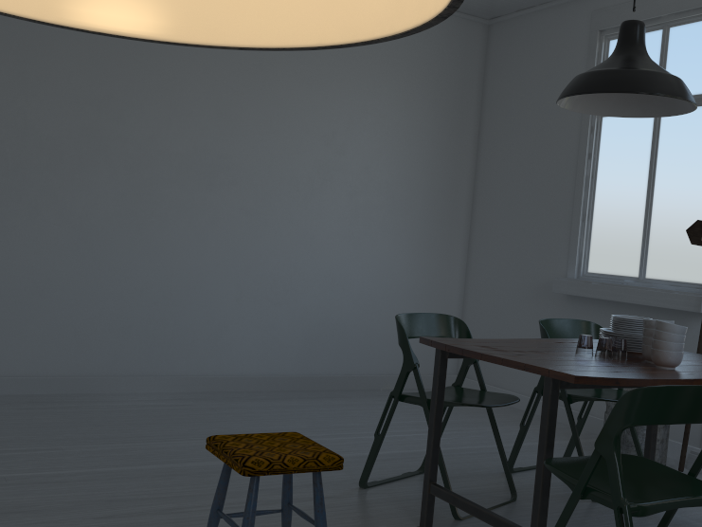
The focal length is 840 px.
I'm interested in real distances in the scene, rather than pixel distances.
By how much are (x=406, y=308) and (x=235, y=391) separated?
6.17 ft

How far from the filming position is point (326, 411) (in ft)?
22.0

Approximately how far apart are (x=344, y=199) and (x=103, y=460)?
3574mm

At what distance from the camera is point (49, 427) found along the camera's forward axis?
5.47 metres

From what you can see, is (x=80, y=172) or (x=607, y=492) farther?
(x=80, y=172)

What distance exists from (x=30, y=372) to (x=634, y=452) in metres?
4.43

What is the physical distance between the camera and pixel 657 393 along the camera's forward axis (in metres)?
2.77

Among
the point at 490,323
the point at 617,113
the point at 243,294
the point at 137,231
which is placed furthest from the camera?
the point at 490,323

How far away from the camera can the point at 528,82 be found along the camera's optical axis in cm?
776

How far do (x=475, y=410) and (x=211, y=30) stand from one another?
656 centimetres

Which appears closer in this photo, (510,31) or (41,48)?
(41,48)

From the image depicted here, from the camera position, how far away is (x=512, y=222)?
308 inches

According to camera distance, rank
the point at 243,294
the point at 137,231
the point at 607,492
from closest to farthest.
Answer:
1. the point at 607,492
2. the point at 137,231
3. the point at 243,294

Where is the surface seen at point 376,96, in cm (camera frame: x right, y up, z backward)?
(24, 154, -775)

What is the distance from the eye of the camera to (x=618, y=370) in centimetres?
359

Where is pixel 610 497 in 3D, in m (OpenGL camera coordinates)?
(0.90, -0.81, -2.90)

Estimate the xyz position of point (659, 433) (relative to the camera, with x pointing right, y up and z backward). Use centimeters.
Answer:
(208, -115, -562)

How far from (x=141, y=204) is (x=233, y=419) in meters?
1.91

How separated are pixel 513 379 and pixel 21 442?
4336 millimetres

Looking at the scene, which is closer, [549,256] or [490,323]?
[549,256]

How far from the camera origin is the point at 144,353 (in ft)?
22.4

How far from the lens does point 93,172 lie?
21.5 ft

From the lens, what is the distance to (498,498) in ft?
15.5
